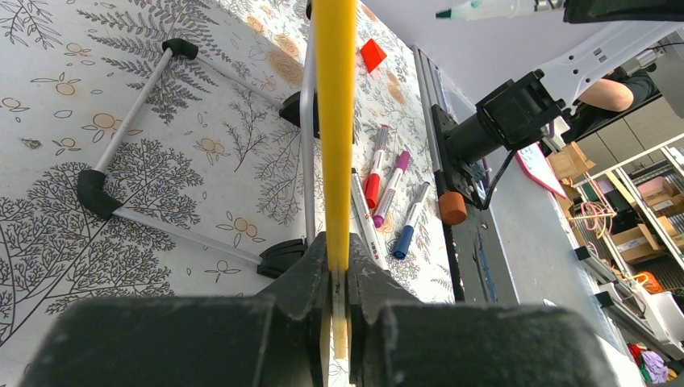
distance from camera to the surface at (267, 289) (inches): 3.4
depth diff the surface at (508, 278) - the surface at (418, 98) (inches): -5.1
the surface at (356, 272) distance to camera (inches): 3.8
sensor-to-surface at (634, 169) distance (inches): 140.2
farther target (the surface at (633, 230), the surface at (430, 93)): surface at (633, 230)
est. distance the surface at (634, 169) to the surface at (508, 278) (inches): 165.5
